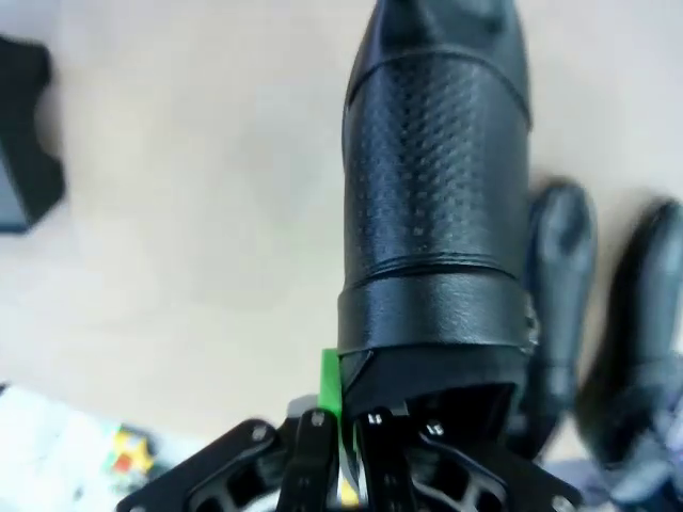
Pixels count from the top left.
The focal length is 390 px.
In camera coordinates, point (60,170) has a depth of 30.6 cm.
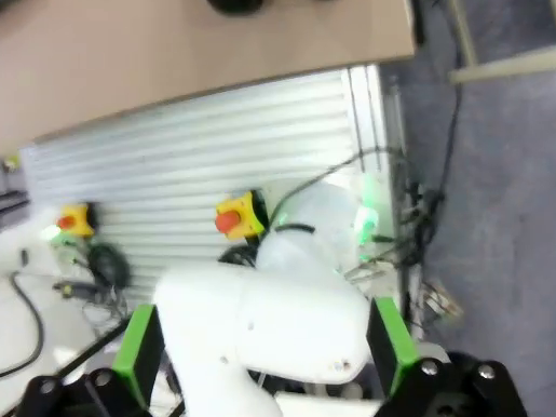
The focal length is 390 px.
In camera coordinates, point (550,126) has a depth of 112.9 cm.
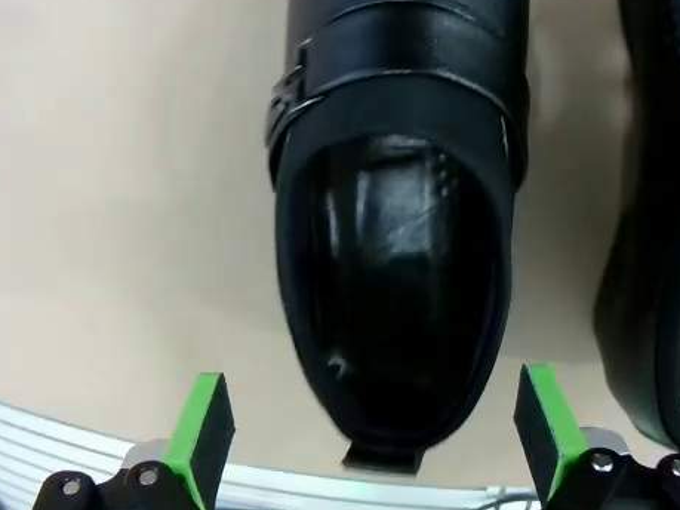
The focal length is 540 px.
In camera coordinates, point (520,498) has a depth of 44.7 cm.
